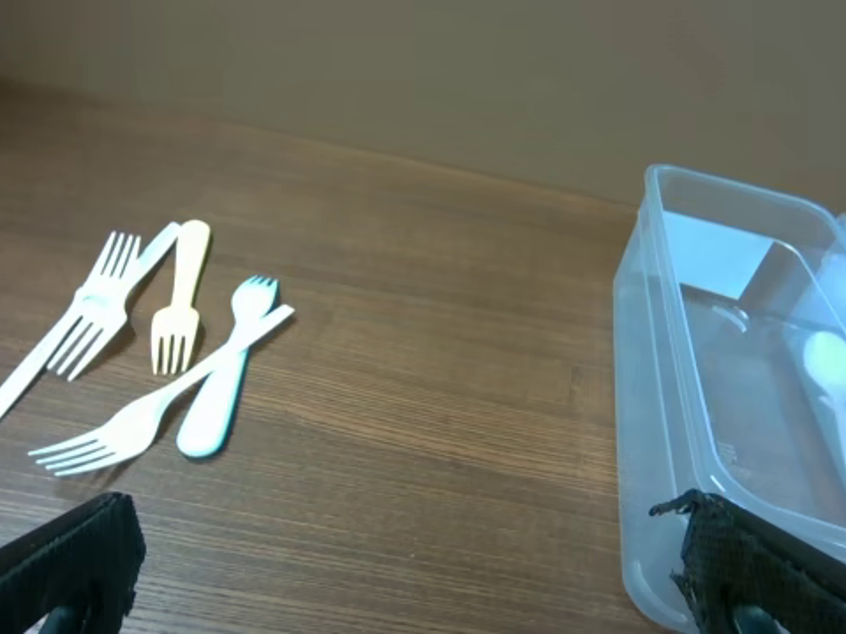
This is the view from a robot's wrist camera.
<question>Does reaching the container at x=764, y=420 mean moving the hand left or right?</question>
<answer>right</answer>
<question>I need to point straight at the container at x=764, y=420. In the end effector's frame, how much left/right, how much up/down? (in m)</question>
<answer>right: 0.226 m, down: 0.148 m</answer>
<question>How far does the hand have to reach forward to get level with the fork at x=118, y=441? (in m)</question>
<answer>0.153 m</answer>
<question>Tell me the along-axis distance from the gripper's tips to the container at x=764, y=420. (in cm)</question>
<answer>23.1 cm</answer>
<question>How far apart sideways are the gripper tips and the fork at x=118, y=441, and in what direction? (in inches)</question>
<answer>left: 5.7 in</answer>
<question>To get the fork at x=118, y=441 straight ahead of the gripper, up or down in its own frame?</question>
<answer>down</answer>
